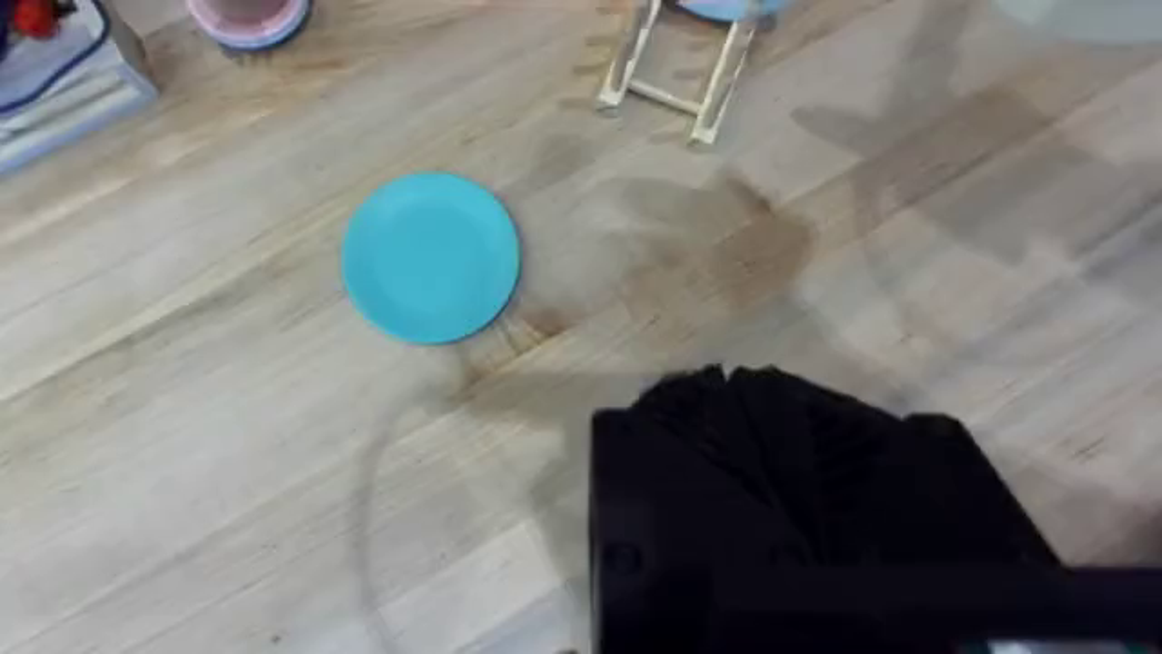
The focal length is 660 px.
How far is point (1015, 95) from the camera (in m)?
0.480
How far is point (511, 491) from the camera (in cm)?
42.0
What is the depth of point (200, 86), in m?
0.449
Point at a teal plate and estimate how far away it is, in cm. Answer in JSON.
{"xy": [431, 258], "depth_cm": 43.5}
